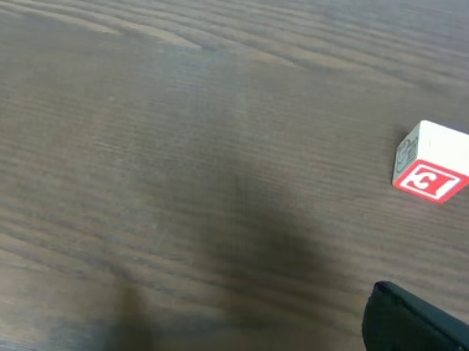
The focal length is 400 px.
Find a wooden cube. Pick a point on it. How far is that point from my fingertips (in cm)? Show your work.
Where the fingertips would meet: pixel (173, 301), depth ~ 9.5 cm
Wooden cube: pixel (434, 160), depth ~ 21.5 cm
Ahead = object depth - fingertip depth = 21.5 - 9.5 = 12.0 cm
Right of the fingertips ~ 13.9 cm
Down from the fingertips ~ -3.3 cm
Straight-line distance = sqrt(ahead**2 + right**2 + down**2) = sqrt(12.0**2 + 13.9**2 + (-3.3)**2) = 18.7 cm
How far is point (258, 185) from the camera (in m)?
0.233
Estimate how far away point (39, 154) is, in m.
0.236
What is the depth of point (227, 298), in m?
0.196
